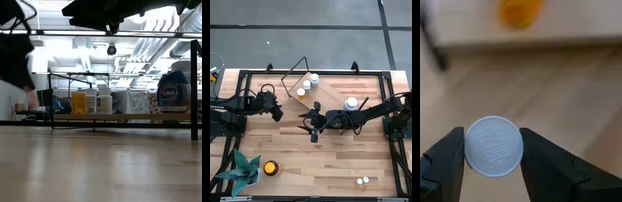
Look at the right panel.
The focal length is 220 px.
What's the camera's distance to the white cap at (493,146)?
0.094 m.
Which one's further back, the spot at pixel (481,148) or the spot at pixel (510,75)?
The spot at pixel (510,75).
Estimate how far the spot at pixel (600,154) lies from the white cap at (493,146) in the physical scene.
0.167 m.
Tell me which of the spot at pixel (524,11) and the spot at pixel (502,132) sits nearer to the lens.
The spot at pixel (502,132).
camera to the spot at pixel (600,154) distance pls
0.233 m.
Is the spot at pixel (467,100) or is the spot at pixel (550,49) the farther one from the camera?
The spot at pixel (550,49).
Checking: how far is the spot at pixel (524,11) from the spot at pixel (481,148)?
0.158 m.
